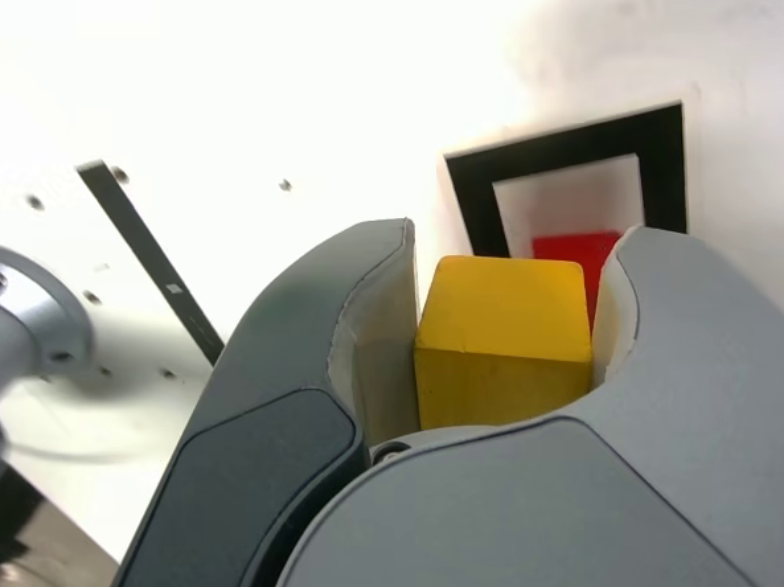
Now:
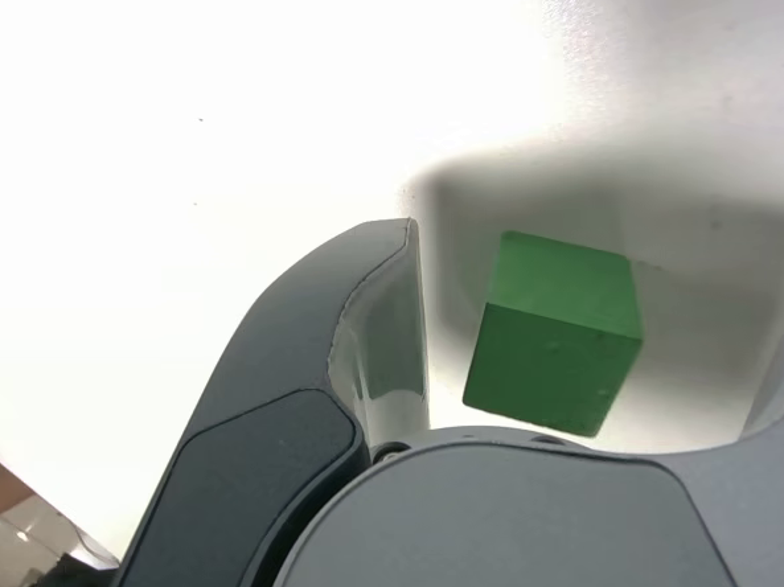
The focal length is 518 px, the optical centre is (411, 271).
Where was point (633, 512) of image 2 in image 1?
on the gripper
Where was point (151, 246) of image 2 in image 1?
out of view
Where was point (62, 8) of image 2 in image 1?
out of view
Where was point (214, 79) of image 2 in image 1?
out of view
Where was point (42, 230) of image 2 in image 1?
out of view
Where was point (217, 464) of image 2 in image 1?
on the gripper
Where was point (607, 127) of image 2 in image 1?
out of view
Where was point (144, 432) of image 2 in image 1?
out of view
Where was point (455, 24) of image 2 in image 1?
out of view
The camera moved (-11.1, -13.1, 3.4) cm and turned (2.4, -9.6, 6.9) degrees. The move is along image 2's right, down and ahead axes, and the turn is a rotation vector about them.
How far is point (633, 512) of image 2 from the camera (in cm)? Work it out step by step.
Match in image 1: it moves with the camera, so can't triangulate
Estimated depth ≈ 5.2 cm
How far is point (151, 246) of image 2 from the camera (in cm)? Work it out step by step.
Match in image 1: out of view, so can't triangulate
Estimated depth ≈ 20.5 cm
